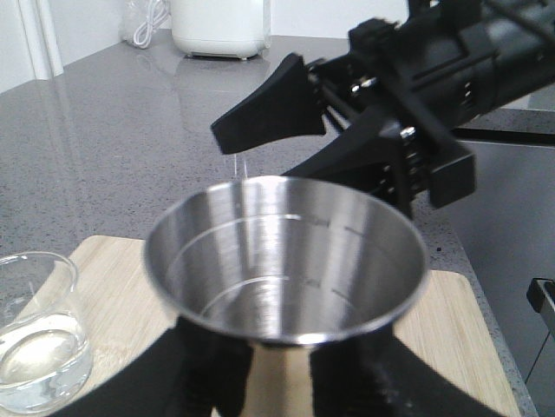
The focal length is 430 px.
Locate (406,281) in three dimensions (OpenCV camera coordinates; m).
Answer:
(0.030, 0.022, 0.102)

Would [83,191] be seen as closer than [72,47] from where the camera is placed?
Yes

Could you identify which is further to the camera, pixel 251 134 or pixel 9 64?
pixel 9 64

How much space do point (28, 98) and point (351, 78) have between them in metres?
0.607

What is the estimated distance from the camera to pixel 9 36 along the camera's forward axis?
2.255 feet

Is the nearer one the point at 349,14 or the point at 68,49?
the point at 68,49

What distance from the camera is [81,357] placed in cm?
22.0

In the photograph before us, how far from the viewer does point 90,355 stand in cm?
22.7

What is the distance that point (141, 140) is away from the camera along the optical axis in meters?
0.541

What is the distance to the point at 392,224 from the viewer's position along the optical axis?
0.361ft

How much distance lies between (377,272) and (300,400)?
48mm

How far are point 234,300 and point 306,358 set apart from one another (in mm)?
65

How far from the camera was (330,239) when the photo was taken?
4.99 inches

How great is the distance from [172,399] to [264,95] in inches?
8.32

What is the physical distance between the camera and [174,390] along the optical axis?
2.65 inches

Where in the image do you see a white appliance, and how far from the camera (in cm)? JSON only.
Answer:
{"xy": [220, 26], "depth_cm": 89.2}

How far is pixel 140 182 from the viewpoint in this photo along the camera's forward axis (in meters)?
0.443

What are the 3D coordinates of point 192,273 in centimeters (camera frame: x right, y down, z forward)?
(-2.3, 2.2, 11.7)
